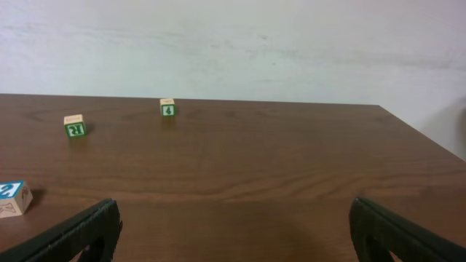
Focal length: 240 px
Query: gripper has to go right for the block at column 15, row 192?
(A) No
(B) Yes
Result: (A)
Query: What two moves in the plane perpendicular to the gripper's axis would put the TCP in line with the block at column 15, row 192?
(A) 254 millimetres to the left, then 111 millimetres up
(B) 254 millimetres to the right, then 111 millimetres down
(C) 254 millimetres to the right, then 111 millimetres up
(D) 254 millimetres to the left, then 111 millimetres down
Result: (D)
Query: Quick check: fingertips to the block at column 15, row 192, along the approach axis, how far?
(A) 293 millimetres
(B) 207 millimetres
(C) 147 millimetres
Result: (C)
